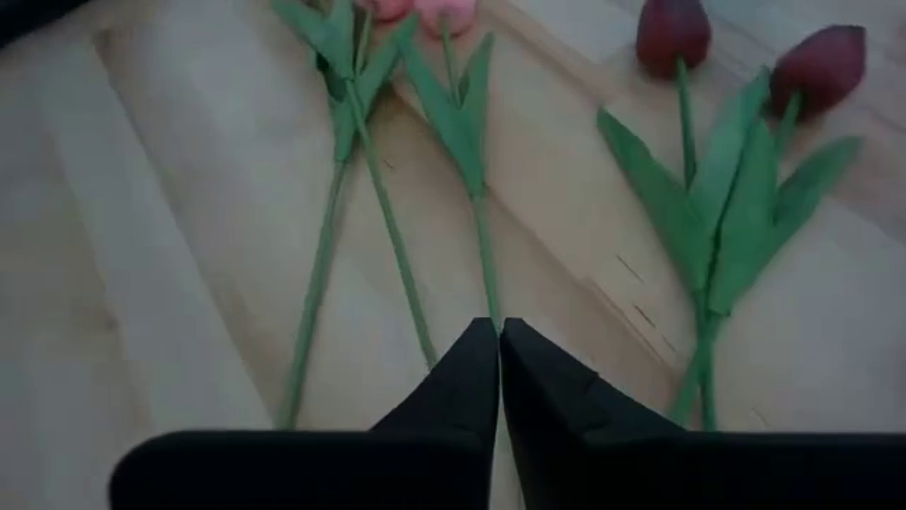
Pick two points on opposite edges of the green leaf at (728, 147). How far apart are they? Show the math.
Real size: about 1.4 cm
Endpoints: (708, 140), (741, 152)
Size in pixels = sqrt((741 - 708)^2 + (152 - 140)^2) = 35 px
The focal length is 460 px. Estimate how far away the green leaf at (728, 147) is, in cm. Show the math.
Distance from the camera = focal length * real size / size in pixels = 460 * 1.4 / 35 = 18.4 cm
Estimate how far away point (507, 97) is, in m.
0.245
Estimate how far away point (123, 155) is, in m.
0.265
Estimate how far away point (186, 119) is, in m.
0.270
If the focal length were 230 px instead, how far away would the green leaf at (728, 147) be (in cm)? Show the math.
Distance from the camera = focal length * real size / size in pixels = 230 * 1.4 / 35 = 9.2 cm
